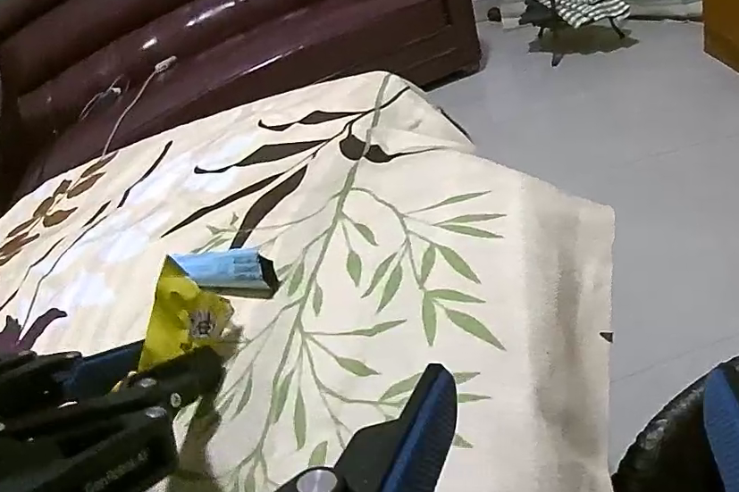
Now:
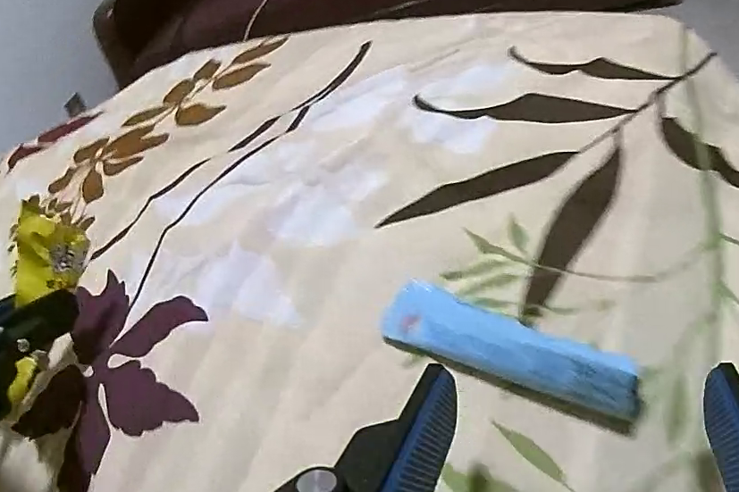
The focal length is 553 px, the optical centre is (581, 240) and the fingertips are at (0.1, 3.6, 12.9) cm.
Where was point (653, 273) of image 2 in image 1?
[303, 217]
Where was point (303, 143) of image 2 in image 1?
[125, 212]
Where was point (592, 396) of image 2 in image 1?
[242, 275]
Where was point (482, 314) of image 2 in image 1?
[203, 257]
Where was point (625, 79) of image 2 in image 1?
[330, 120]
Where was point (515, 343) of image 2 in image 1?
[210, 261]
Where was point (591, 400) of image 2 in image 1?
[244, 283]
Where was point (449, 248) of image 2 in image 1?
[197, 237]
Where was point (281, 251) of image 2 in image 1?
[107, 267]
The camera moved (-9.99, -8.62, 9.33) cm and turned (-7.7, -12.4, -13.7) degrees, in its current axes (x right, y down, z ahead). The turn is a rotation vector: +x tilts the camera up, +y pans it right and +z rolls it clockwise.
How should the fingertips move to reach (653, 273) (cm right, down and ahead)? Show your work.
In image 1: (303, 217)
Lens distortion: too large to triangulate
Estimated depth ≈ 18.6 cm
Right of the camera = (x − centre x) × depth / focal length = (653 − 581) × 18.6 / 553 = 2.4 cm
Down from the camera = (y − centre y) × depth / focal length = (273 − 240) × 18.6 / 553 = 1.1 cm
Offset = (right, down, depth) − fingertips = (2.4, 1.1, 18.6) − (0.1, 3.6, 12.9) = (2.3, -2.5, 5.7) cm
Between the fingers? no
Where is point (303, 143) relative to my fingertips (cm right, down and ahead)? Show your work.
In image 1: (125, 212)
Lens distortion: too large to triangulate
Estimated depth ≈ 27.3 cm
Right of the camera ≈ -15.3 cm
Down from the camera ≈ -5.3 cm
Offset = (right, down, depth) − fingertips = (-15.3, -5.3, 27.3) − (0.1, 3.6, 12.9) = (-15.4, -8.9, 14.4) cm
Between the fingers? no
